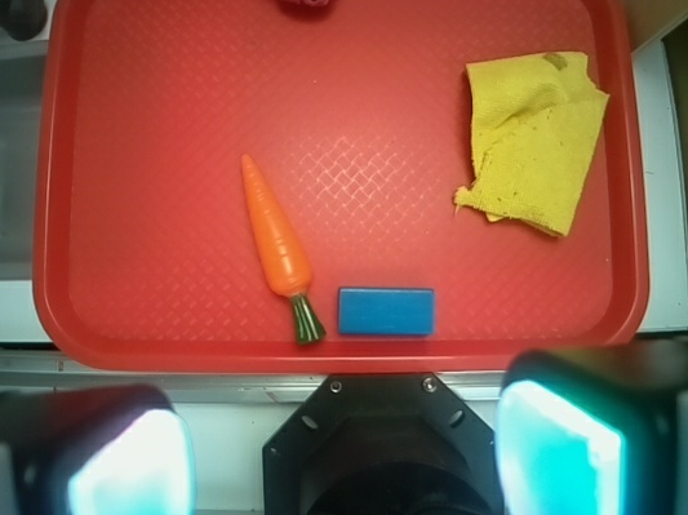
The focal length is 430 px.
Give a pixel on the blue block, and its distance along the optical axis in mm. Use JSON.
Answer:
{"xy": [387, 311], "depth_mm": 271}

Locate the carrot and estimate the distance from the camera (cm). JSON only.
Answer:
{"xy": [274, 240], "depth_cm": 27.3}

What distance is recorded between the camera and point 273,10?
297 millimetres

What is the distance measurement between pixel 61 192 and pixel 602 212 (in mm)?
372

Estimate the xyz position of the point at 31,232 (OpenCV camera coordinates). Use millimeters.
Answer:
(-218, -17, 286)

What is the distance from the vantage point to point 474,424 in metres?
0.258

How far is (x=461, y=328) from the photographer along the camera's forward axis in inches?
11.14

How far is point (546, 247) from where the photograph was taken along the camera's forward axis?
0.288 metres

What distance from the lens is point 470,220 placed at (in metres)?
0.288

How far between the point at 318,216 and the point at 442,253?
0.285 ft

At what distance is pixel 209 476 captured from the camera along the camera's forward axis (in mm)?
276

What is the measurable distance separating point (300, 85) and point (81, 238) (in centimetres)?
18.1

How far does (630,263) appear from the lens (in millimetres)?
279

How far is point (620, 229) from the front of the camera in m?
0.286

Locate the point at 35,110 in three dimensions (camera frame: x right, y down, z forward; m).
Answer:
(-0.223, -0.106, 0.293)

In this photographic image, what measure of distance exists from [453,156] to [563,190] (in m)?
0.075
